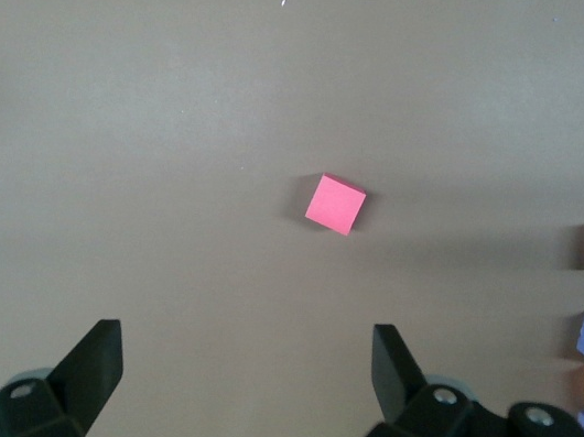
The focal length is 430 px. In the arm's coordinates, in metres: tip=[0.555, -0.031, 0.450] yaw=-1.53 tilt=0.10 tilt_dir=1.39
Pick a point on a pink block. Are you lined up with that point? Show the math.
Pink block: at (335, 203)
Where the gripper would land: (297, 206)
Gap right in the image: about 0.051 m
Gap up in the image: about 0.011 m
Image right, in the arm's axes = (cos(yaw), sin(yaw)) = (cos(-1.53), sin(-1.53)) = (0.041, -0.999)
Image up, in the arm's axes = (-sin(yaw), cos(yaw)) = (0.999, 0.041)
Move = gap right * image right + gap up * image up = 0.051 * (0.041, -0.999) + 0.011 * (0.999, 0.041) = (0.013, -0.050) m
Goal = tip + move = (0.555, -0.031) + (0.013, -0.050) = (0.568, -0.081) m
Length of the move = sqrt(0.013^2 + (-0.050)^2) = 0.052 m
Lined up (within 0.02 m)? 0.052 >= 0.02, so no
